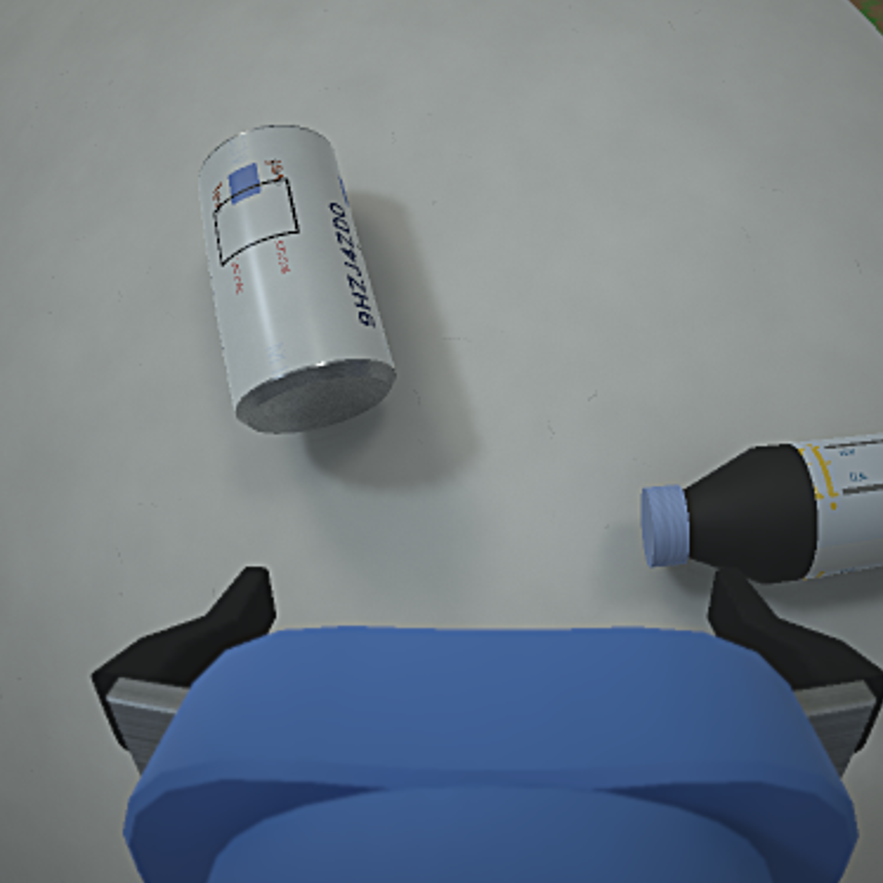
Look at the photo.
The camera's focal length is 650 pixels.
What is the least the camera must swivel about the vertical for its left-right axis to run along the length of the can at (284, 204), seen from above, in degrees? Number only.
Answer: 73
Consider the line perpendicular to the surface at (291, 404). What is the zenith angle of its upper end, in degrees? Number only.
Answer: 90
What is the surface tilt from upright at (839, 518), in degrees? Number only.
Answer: 79
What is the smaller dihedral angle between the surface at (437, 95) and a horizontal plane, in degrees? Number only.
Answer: 0
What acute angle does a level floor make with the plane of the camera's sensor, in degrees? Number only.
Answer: 14
